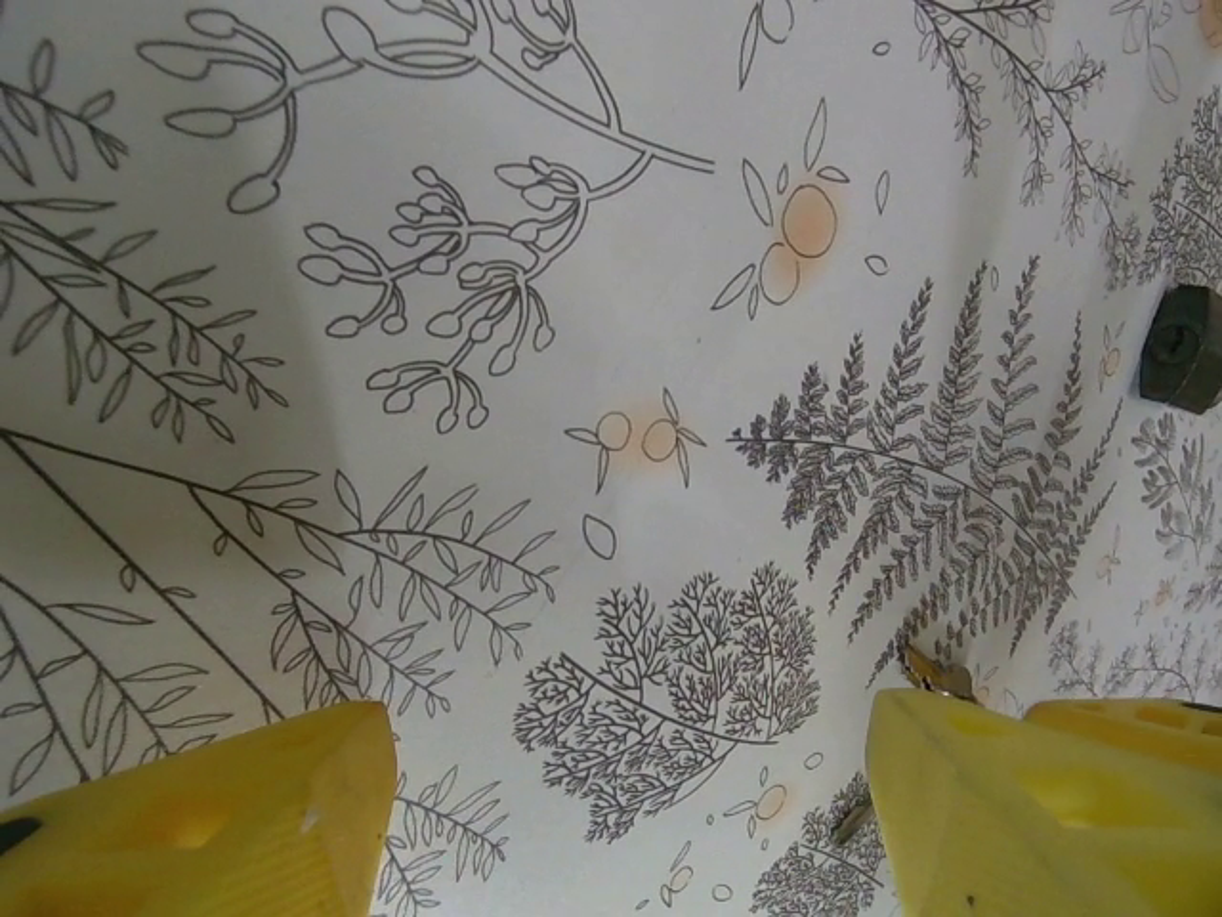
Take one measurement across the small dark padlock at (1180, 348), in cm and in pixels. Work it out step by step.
Physical size ≈ 3.3 cm
Edges: (1180, 285), (1180, 407)
Size in pixels = 407 - 285 = 122 px
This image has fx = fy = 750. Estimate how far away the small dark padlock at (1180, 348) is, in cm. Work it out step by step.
Depth = focal length * physical size / size in pixels = 750 * 3.3 / 122 = 20.3 cm
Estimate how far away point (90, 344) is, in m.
0.072
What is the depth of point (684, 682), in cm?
13.6
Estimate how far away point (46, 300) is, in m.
0.069
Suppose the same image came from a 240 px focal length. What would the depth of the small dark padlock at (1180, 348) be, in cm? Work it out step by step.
Depth = focal length * physical size / size in pixels = 240 * 3.3 / 122 = 6.5 cm
